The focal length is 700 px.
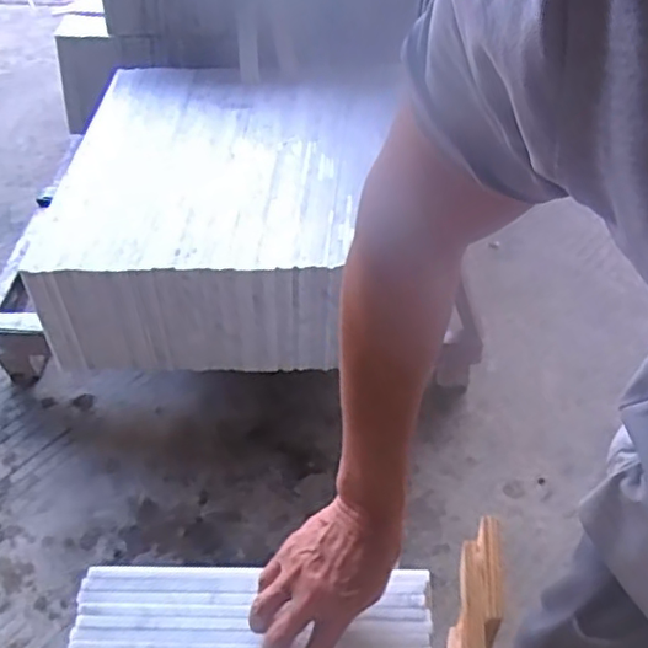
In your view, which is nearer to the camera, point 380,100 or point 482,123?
point 482,123

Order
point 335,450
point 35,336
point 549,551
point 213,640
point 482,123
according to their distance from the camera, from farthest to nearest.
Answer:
point 35,336
point 335,450
point 549,551
point 213,640
point 482,123

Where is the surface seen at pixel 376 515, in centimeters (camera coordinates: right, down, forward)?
(4.2, 15.0, 55.6)

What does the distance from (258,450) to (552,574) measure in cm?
65.2

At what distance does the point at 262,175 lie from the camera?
4.431 ft

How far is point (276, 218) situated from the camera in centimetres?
126.4

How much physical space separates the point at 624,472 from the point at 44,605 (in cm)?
128.3

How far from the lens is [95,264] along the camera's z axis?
4.138 feet

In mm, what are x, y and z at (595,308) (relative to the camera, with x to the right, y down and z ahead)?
(716, -41, 1779)

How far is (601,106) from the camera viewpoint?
0.226 m

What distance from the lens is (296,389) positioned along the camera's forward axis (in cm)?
157.4

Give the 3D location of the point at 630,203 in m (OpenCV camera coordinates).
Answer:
(0.108, -0.042, 0.234)

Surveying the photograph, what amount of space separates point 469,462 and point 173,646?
96.2 cm

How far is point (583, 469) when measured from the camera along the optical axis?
1.438 metres

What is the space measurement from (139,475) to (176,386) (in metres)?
0.214

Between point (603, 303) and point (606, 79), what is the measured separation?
1.686 meters

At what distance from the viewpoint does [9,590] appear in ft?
4.804

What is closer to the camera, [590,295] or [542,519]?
[542,519]

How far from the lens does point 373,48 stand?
5.244 feet

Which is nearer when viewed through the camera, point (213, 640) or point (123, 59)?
point (213, 640)

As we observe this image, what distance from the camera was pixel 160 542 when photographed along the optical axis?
1.453 metres

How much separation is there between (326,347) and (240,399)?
343 millimetres

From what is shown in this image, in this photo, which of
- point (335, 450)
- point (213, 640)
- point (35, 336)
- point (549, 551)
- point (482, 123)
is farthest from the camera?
point (35, 336)
